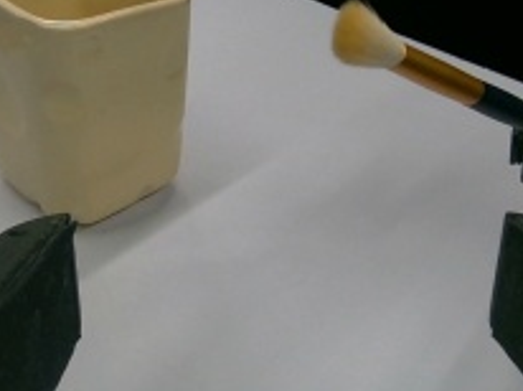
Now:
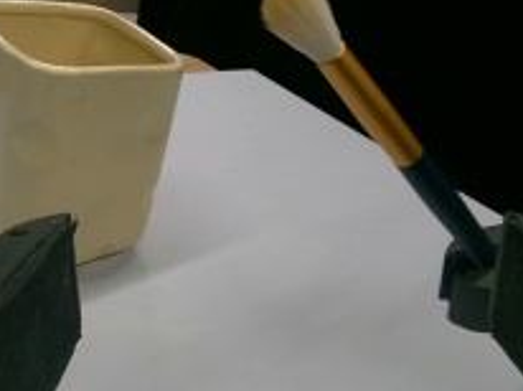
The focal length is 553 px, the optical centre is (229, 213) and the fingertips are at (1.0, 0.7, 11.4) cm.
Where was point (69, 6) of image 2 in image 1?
out of view
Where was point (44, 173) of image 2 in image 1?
[75, 129]
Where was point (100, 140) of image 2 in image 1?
[123, 87]
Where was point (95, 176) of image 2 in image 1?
[124, 123]
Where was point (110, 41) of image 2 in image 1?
out of view
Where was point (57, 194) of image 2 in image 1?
[90, 147]
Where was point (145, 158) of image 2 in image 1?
[169, 95]
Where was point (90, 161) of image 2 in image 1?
[116, 109]
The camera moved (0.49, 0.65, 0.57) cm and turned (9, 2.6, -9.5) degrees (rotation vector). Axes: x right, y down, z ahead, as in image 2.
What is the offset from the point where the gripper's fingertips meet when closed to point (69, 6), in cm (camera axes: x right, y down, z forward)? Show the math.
Match in image 1: out of view, so can't triangulate
Depth ≈ 27.8 cm
Right of the camera = (x − centre x) × depth / focal length = (69 − 229) × 27.8 / 553 = -8.0 cm
Down from the camera = (y − centre y) × depth / focal length = (6 − 213) × 27.8 / 553 = -10.4 cm
Offset = (right, down, depth) − fingertips = (-8.0, -10.4, 27.8) − (1.0, 0.7, 11.4) = (-9.0, -11.1, 16.4) cm
Would closing now pinch that exact spot? no
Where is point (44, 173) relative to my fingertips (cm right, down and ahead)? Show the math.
Match in image 1: (75, 129)
Lens distortion: small
Without the rotation = (75, 129) rotated by (-9, -2.6, 9.5) degrees = (59, 189)
Shift in y = 189 − 173 = 16 px
Pixels from centre = 189 − 213 = -24 px
Depth = (focal length × move down − pixels from centre × move ahead) / shift = (553 × 0.65 − (-24) × 0.57) / 16 = (359.45 − (-13.68)) / 16 = 373.13 / 16 = 23.3 cm
Right of the camera = (x − centre x) × depth / focal length = (44 − 229) × 23.3 / 553 = -7.8 cm
Down from the camera = (y − centre y) × depth / focal length = (173 − 213) × 23.3 / 553 = -1.7 cm
Offset = (right, down, depth) − fingertips = (-7.8, -1.7, 23.3) − (1.0, 0.7, 11.4) = (-8.8, -2.4, 11.9) cm
Would closing now pinch that exact spot? no
